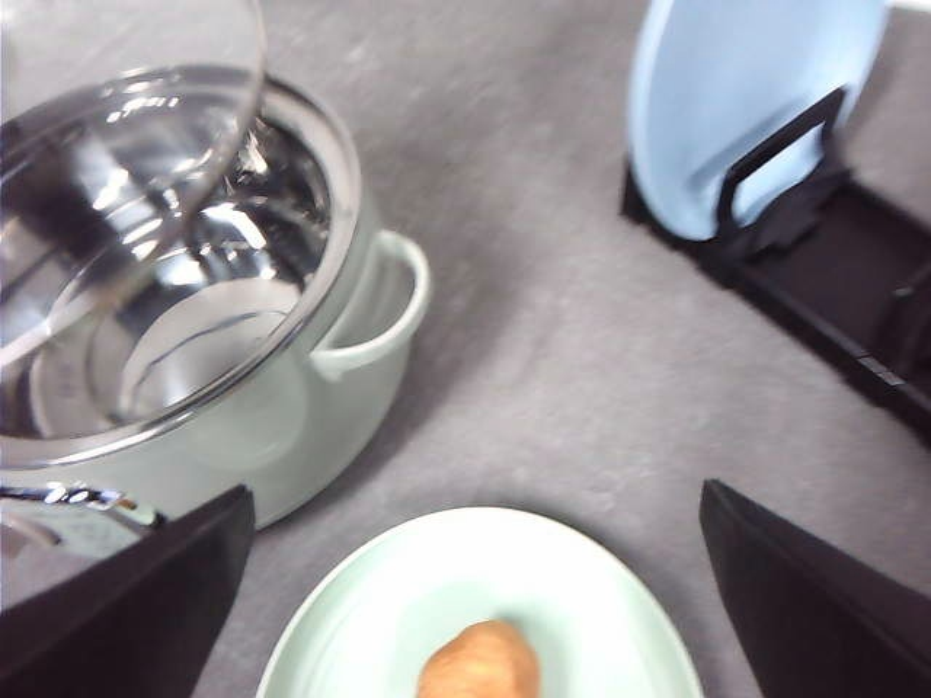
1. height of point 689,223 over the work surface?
40 millimeters
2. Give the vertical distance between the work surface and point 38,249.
82 millimeters
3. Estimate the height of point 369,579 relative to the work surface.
16 millimeters
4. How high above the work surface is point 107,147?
115 millimeters
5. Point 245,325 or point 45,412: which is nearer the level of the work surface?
point 245,325
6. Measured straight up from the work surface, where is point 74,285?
53 millimeters
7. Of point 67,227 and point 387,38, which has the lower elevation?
point 387,38
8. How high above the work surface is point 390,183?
0 millimeters
